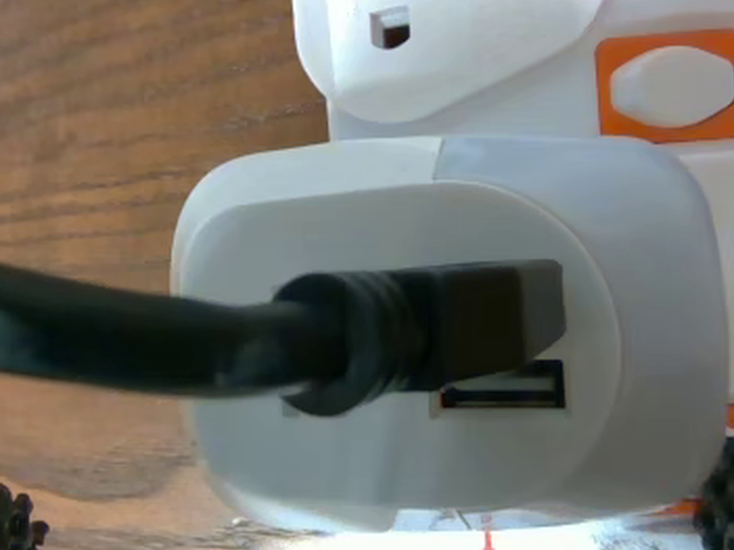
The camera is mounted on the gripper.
extra depth of the spot at (605, 9) over the spot at (676, 423): 2.6 centimeters
nearer the camera, the white adapter seen at (597, 312) or the strip seen at (680, 93): the white adapter
the spot at (559, 431) z distance from camera: 7.2 centimeters
